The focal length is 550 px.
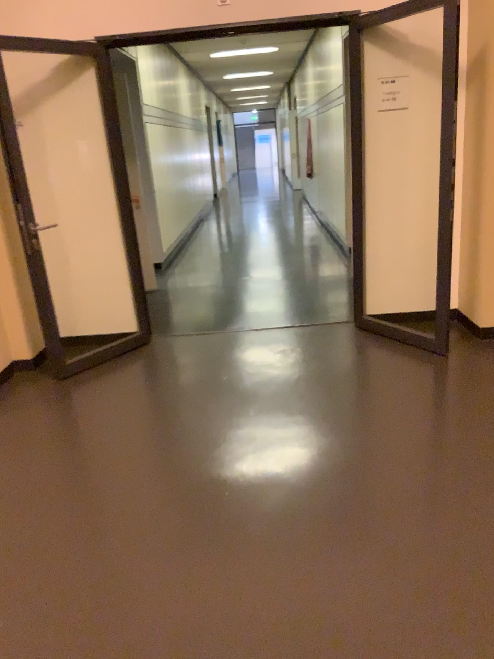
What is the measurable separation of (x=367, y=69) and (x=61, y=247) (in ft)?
8.43

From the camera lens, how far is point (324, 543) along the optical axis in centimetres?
207

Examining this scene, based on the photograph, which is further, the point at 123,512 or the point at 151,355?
the point at 151,355

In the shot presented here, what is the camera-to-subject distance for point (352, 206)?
403 cm

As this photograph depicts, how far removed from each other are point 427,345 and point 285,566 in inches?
90.0

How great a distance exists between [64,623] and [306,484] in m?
1.10

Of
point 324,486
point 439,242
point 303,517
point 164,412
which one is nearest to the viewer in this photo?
point 303,517

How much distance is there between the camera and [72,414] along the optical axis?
10.7 ft

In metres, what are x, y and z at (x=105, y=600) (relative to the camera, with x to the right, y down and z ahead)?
(-0.48, 0.96, 1.90)

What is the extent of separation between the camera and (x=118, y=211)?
13.4 feet

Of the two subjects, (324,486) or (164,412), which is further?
(164,412)

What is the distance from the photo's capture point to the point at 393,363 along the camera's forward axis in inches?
143

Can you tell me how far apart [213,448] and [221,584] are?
92cm

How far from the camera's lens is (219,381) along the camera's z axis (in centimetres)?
359

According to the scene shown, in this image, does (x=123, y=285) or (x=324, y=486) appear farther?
(x=123, y=285)

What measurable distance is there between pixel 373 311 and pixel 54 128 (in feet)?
9.06

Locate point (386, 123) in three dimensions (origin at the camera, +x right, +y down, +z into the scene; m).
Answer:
(0.99, -1.40, 3.88)

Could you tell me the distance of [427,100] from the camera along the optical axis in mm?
3846

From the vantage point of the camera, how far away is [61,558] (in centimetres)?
211

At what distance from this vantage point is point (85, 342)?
172 inches

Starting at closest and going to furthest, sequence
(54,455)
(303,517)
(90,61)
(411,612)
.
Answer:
(411,612)
(303,517)
(54,455)
(90,61)

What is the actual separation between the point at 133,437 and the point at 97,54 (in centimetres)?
261

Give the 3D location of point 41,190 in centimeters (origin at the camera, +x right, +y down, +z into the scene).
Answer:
(-152, -98, 409)
